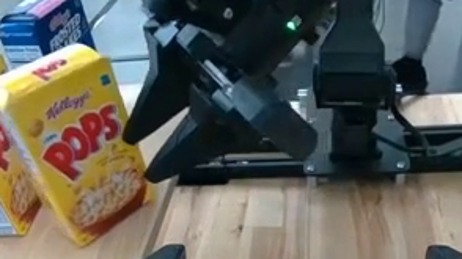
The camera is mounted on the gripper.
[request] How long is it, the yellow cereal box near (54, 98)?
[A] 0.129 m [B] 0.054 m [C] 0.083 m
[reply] [A]
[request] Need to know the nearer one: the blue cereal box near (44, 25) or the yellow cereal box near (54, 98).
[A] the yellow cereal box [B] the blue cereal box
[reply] [A]
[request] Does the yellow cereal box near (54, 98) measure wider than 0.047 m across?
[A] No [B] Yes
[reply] [B]
